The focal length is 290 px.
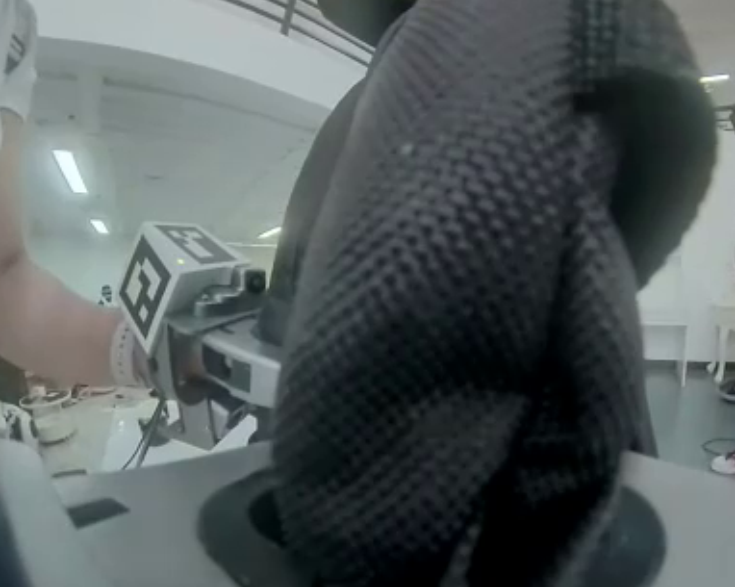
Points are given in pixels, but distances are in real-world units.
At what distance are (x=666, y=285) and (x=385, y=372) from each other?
10.142ft

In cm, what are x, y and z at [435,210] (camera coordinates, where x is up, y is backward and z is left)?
(1.4, -4.8, -1.1)

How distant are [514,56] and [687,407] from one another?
2614 mm

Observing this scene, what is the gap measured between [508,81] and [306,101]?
6.892 feet

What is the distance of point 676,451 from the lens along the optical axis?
3.080 ft

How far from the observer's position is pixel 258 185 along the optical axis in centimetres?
331.6

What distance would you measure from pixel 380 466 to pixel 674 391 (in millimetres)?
2828

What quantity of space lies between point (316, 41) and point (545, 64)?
256.8 cm

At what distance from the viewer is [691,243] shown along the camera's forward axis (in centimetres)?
153.0

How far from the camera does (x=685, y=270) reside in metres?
1.586

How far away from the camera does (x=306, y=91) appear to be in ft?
5.501

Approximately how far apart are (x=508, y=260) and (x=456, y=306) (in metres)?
0.012

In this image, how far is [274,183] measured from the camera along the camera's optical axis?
3284 millimetres

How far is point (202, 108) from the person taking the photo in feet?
6.454

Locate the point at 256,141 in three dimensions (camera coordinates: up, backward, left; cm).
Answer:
(135.8, -248.1, 106.5)

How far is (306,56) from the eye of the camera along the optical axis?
163.5 cm

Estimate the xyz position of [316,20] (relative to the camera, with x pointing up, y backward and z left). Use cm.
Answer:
(205.7, -173.4, 51.0)

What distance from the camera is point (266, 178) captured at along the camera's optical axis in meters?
3.149
